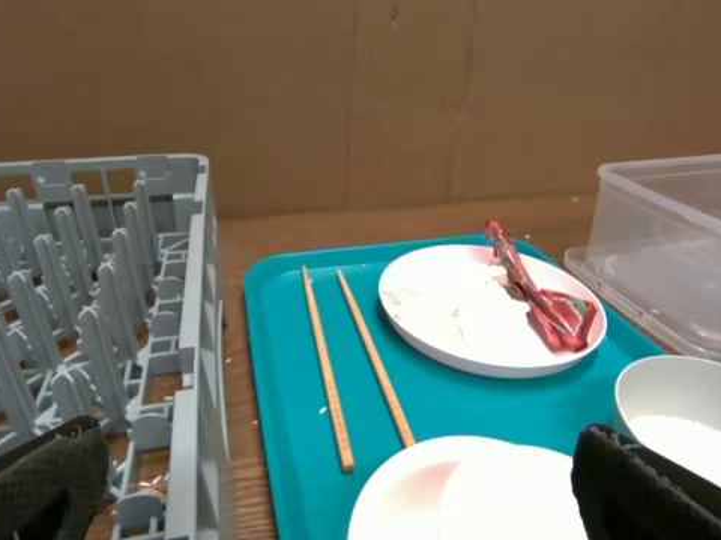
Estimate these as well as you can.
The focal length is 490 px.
The pink bowl located at (x=421, y=489) appears at a camera distance of 22.6 cm.
The camera's distance to the brown cardboard wall located at (x=310, y=90) comes out to 55.3 cm.
Along the camera's viewing axis, the spot at (x=313, y=128) is 57.5 cm out.
The camera is separated from the spot at (x=229, y=465) by 26.9 cm.
The camera sees the spot at (x=68, y=386) at a depth of 21.5 cm.
The segment joining the pink bowl located at (x=421, y=489) and the spot at (x=491, y=83) has a length of 52.1 cm.
The spot at (x=588, y=279) appears at a camera distance of 48.4 cm.
